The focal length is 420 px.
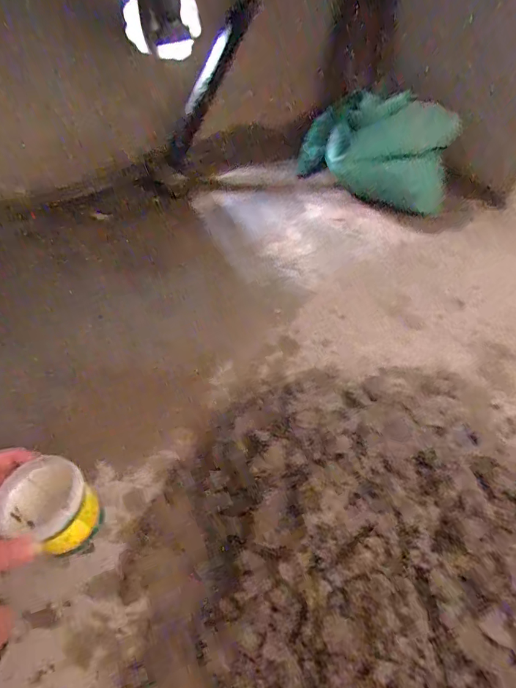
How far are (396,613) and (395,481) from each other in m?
0.132

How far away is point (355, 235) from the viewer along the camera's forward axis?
34.63 inches

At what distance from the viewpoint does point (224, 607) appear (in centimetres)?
45.0

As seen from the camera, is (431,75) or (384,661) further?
(431,75)

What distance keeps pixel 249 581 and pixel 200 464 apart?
0.164 m

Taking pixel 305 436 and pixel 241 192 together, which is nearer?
pixel 305 436

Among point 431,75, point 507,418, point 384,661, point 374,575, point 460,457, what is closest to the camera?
point 384,661

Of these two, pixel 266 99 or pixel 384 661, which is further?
pixel 266 99

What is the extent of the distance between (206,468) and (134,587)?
0.158 m

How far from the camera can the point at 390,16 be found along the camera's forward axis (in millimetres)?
699

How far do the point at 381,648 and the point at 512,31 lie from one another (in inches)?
36.66

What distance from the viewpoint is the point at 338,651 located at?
1.319 ft

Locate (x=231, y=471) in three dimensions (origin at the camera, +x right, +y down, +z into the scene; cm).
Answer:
(-3.4, 16.5, 54.3)

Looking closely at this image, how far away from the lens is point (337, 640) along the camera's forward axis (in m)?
0.406

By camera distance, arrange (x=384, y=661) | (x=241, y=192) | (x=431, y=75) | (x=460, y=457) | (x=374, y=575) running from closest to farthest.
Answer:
(x=384, y=661) < (x=374, y=575) < (x=460, y=457) < (x=431, y=75) < (x=241, y=192)

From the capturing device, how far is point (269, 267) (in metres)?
0.810

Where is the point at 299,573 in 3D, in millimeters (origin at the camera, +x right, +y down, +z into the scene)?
(43, 242, 441)

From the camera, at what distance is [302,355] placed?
689mm

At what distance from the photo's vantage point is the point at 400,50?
737 mm

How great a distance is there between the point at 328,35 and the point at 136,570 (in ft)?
2.855

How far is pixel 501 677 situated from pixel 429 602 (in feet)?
0.314

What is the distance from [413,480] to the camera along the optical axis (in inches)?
19.29

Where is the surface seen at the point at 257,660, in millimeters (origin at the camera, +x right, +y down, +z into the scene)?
(-1, 313, 413)
